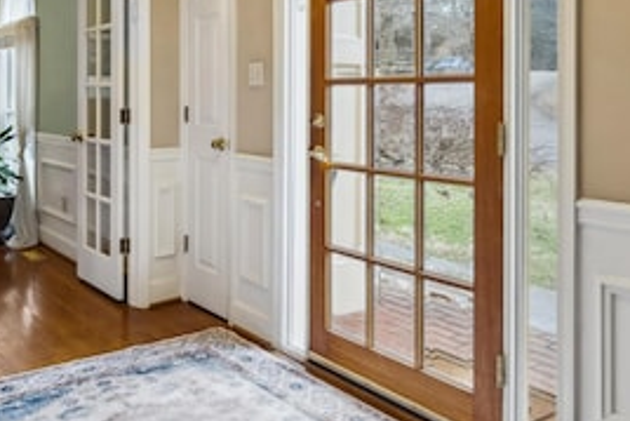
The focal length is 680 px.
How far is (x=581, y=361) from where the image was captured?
7.08ft

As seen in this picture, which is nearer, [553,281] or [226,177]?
[553,281]

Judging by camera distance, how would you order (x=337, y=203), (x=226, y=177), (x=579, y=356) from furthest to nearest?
(x=226, y=177)
(x=337, y=203)
(x=579, y=356)

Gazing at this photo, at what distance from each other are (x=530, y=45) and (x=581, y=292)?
0.75 m

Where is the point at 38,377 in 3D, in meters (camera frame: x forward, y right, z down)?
(2.76, -1.13, 0.67)

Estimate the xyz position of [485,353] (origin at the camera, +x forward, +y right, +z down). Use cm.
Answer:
(242, 53, 44)

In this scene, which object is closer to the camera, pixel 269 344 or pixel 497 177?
pixel 497 177

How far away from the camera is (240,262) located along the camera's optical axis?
11.3ft

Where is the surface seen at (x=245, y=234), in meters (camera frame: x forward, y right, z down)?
(3.38, -0.36, 0.10)

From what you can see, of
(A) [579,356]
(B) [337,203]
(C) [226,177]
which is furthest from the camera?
(C) [226,177]

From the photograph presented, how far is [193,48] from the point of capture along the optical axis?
3.58 metres

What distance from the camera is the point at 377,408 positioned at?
8.90 ft

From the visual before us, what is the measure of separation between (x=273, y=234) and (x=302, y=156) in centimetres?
39

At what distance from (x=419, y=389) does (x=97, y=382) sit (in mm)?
1234

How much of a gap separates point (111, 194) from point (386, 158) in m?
1.83

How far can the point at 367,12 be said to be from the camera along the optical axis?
2625mm

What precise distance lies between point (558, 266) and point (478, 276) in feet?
0.96

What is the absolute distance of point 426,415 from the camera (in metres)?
2.63

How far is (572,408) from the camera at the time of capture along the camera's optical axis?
2183 millimetres

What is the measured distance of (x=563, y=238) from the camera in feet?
6.99

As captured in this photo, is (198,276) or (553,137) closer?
(553,137)

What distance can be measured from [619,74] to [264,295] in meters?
1.90

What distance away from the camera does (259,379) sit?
2.88 m
